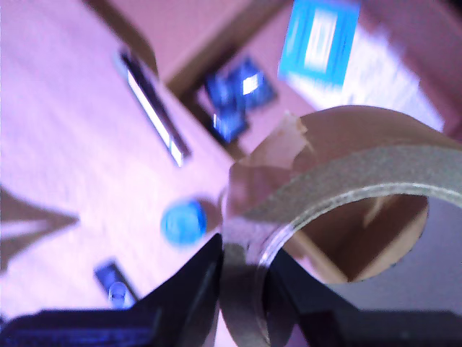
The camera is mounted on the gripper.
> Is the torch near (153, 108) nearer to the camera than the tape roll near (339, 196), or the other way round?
the tape roll
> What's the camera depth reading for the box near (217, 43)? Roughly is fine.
about 27 cm
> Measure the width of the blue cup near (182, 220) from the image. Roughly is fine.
about 4 cm
